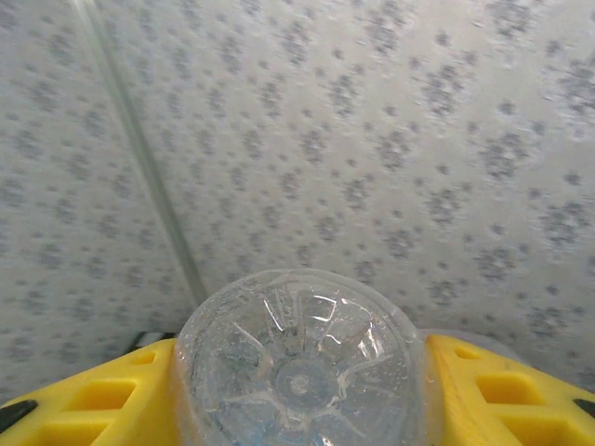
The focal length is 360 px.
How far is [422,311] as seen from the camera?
51.5cm

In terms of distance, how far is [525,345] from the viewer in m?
0.44

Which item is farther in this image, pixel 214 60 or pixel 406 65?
pixel 214 60

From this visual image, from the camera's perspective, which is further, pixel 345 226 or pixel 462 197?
pixel 345 226

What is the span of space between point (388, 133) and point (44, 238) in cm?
62.3

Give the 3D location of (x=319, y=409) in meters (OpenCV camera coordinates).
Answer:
(0.005, 0.041, 0.079)

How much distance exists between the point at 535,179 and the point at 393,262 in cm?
20.9

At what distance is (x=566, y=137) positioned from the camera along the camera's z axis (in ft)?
1.03

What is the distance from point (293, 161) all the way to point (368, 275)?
0.20m

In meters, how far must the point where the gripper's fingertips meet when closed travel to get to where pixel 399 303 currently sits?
0.47

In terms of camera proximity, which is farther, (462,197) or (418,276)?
(418,276)

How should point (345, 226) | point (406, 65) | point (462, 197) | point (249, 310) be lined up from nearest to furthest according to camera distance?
1. point (249, 310)
2. point (406, 65)
3. point (462, 197)
4. point (345, 226)

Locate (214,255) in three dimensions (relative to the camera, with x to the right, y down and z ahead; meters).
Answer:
(-0.190, 0.073, 0.819)

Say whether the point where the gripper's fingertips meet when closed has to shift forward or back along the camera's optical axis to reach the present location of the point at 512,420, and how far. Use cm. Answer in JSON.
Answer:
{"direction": "back", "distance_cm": 3.7}

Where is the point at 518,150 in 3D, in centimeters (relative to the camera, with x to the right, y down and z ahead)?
(20.9, -7.0, 34.2)

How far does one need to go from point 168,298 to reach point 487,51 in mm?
809

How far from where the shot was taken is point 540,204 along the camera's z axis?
0.35m

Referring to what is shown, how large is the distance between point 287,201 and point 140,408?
522 millimetres

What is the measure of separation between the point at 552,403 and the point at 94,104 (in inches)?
31.18

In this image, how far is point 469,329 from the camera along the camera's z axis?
478mm

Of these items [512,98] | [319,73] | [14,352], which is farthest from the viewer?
[14,352]

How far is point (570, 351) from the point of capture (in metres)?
0.41

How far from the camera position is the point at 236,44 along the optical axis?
0.49m

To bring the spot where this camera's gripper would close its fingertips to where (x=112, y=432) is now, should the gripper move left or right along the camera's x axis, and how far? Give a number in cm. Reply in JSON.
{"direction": "left", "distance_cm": 3.0}

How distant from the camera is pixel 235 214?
0.69 meters

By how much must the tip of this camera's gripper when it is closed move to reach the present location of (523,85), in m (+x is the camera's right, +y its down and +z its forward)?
(0.197, -0.156, 0.223)

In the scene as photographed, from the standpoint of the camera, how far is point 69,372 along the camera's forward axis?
2.364ft
